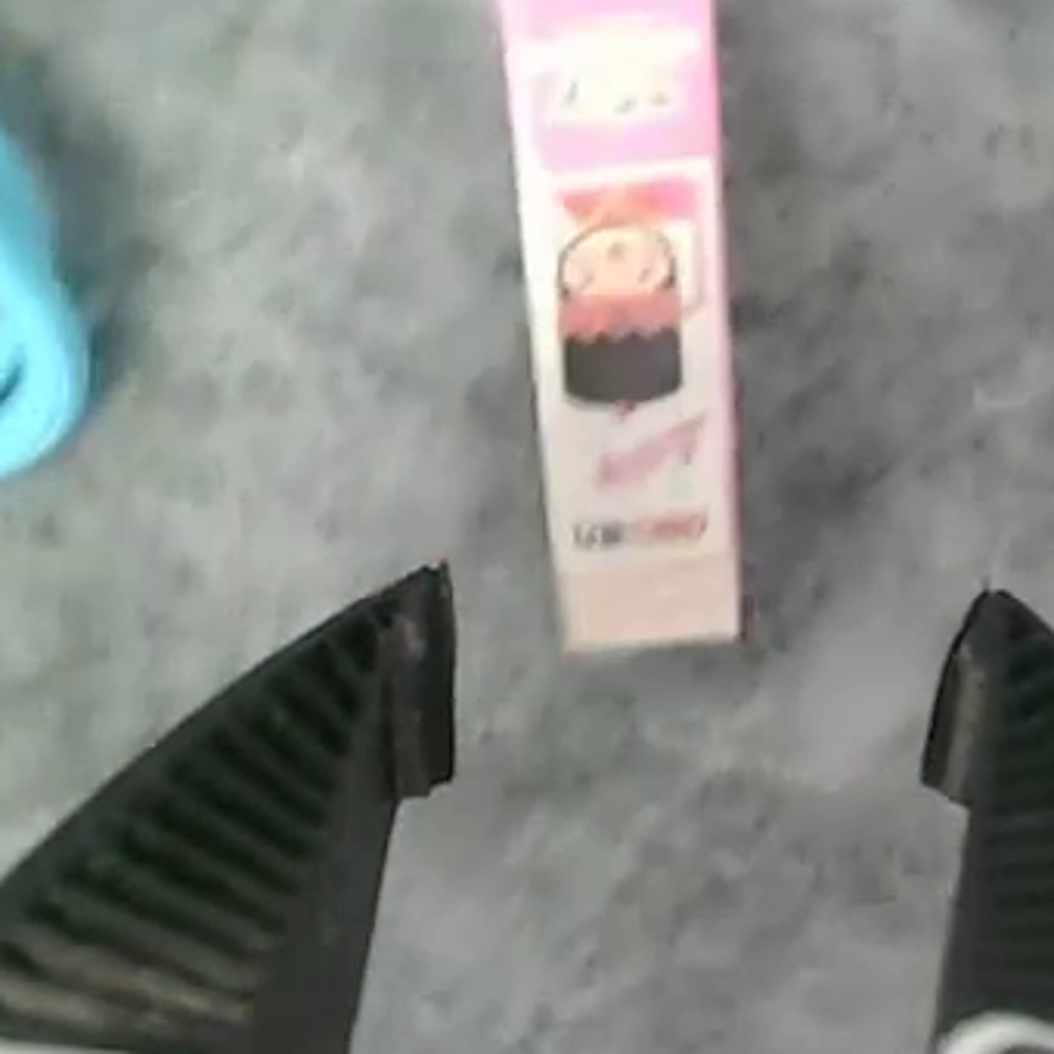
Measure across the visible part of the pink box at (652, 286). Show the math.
Actual size: about 1.6 cm
Edge pixels: (528, 293), (726, 282)
Size in pixels = sqrt((726 - 528)^2 + (293 - 282)^2) = 198 px
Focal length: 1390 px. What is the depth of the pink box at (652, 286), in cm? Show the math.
Depth = focal length * actual size / size in pixels = 1390 * 1.6 / 198 = 11.2 cm
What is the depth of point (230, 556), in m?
0.14
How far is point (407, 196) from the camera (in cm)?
12.9
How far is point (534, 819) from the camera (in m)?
0.15
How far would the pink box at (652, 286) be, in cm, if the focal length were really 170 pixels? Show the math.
Depth = focal length * actual size / size in pixels = 170 * 1.6 / 198 = 1.4 cm
